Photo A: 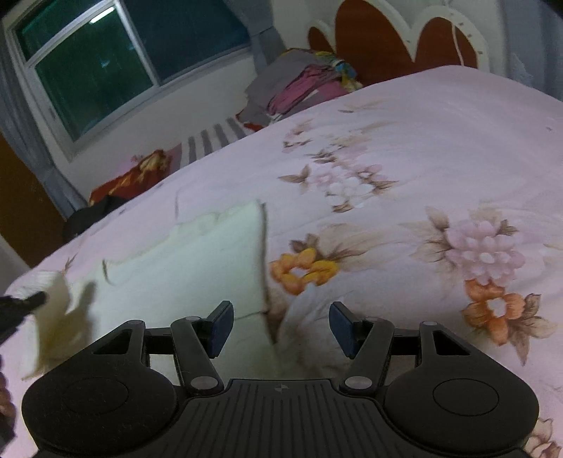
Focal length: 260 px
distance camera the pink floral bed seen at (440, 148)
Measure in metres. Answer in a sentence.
The image puts the pink floral bed seen at (440, 148) at a depth of 0.305 metres.
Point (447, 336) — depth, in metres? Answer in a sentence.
Looking through the camera, point (447, 336) is about 0.071 metres away.
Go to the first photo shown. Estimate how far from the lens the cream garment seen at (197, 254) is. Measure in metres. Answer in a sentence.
Looking through the camera, the cream garment seen at (197, 254) is about 0.311 metres away.
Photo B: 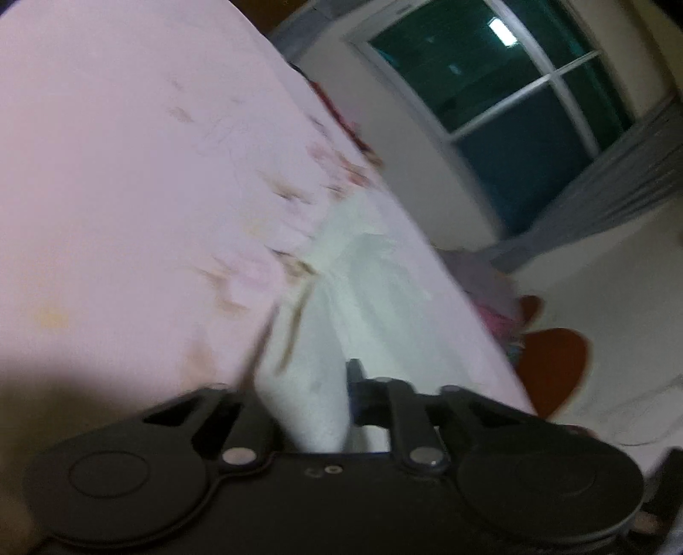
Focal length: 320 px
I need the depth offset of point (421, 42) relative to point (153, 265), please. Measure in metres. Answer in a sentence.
With point (153, 265) set to zero depth, point (421, 42) sits at 1.341 metres.
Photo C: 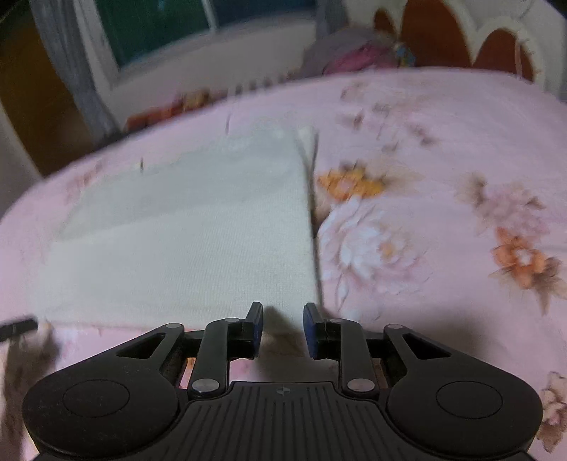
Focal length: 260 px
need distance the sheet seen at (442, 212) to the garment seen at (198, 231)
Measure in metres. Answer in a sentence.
Measured in 3D, the distance from the sheet seen at (442, 212) to the garment seen at (198, 231) is 0.230 metres.
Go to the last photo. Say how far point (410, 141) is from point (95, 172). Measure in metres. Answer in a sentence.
The estimated distance from point (95, 172) to point (410, 141) is 0.596 metres.
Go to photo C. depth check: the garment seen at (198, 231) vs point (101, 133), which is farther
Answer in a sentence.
Of the garment seen at (198, 231) and point (101, 133), the one sitting further away is point (101, 133).
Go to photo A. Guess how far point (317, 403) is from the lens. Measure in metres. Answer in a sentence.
Seen from the camera, point (317, 403) lies at a depth of 0.049 metres.
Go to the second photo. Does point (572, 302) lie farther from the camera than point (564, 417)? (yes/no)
Yes.
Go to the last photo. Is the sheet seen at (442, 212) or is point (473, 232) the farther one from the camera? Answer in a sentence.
Comparing the sheet seen at (442, 212) with point (473, 232), the object at greater depth is the sheet seen at (442, 212).
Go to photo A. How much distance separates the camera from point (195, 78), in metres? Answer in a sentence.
The distance from the camera to point (195, 78) is 1.576 metres.
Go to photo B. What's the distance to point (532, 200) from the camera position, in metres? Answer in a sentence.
From the lens, point (532, 200) is about 1.760 metres away.
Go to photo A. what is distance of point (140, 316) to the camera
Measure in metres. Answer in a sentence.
Relative to the camera, point (140, 316) sits at a depth of 0.267 metres.
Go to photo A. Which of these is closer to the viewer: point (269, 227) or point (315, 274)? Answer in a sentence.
Depth-wise, of point (269, 227) and point (315, 274), the nearer is point (315, 274).
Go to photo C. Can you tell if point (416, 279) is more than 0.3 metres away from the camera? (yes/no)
No.
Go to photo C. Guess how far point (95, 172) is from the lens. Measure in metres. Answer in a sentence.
Point (95, 172) lies at roughly 0.454 metres from the camera.
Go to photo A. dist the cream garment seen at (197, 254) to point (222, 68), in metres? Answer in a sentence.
A string stretched from the cream garment seen at (197, 254) to point (222, 68) would measure 1.842 metres.
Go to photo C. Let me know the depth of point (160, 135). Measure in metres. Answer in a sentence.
Measured from the camera, point (160, 135) is 0.490 metres away.
